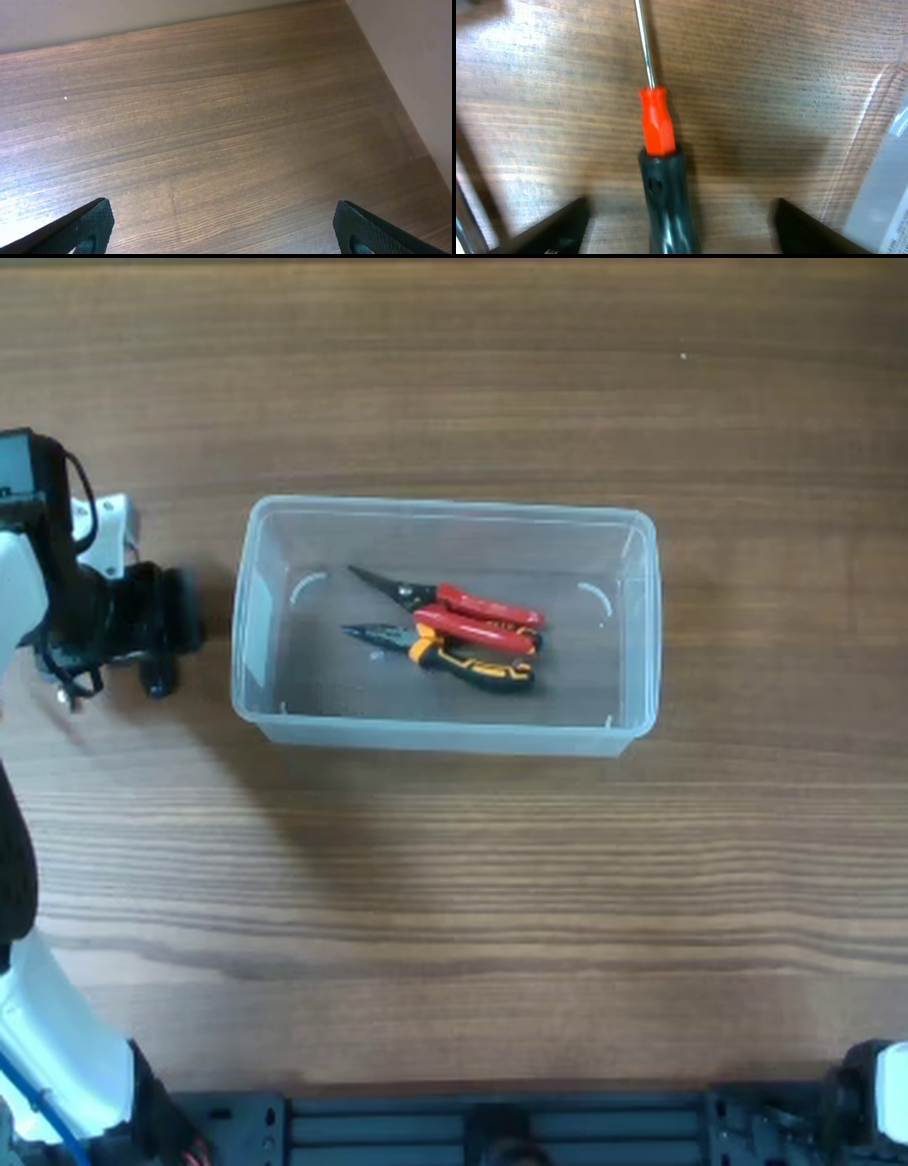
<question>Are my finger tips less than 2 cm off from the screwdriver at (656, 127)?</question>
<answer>No</answer>
